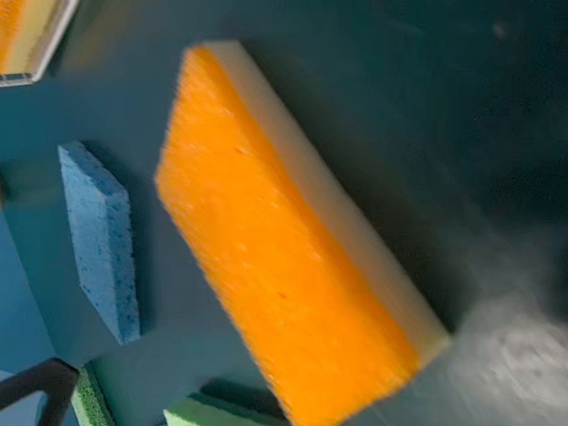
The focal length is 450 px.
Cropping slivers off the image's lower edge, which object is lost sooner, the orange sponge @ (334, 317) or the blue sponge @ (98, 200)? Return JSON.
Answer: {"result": "the orange sponge"}
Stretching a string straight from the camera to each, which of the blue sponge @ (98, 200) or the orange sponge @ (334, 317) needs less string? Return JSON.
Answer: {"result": "the orange sponge"}
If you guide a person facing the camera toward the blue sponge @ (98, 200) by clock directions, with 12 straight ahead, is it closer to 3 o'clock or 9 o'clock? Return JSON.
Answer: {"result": "3 o'clock"}
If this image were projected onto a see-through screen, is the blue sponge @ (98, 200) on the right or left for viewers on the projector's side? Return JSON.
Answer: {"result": "left"}
